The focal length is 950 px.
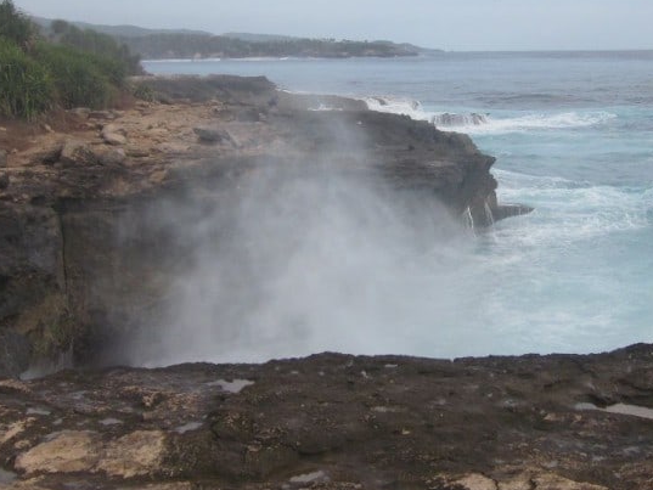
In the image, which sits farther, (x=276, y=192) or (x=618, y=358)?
(x=276, y=192)

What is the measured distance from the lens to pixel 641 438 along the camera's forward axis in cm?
625

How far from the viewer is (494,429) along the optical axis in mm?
6409

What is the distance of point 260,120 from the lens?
54.6 ft

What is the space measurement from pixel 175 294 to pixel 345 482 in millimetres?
7087

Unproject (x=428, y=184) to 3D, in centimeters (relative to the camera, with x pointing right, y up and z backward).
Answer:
(180, 107, -1662)

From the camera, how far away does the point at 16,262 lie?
10.2 m

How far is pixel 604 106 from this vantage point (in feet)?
152

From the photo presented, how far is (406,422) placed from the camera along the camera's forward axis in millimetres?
6561

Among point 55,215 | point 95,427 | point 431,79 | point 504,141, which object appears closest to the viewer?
point 95,427

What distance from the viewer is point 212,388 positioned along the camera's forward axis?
7519 millimetres

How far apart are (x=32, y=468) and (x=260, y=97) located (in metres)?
17.9

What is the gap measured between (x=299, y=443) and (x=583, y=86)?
6162 centimetres

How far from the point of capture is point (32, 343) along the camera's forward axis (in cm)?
1037

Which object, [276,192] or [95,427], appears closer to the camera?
[95,427]

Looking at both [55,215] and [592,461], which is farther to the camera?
[55,215]

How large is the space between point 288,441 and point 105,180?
245 inches

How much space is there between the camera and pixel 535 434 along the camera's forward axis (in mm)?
6368

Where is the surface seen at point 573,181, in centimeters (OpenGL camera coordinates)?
(639, 162, -2404)

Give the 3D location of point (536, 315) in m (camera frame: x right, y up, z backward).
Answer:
(3.00, -1.01, -13.39)

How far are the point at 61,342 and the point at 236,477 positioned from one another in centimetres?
574

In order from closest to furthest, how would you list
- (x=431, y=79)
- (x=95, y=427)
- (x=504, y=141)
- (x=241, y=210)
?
(x=95, y=427) < (x=241, y=210) < (x=504, y=141) < (x=431, y=79)

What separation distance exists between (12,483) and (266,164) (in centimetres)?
845
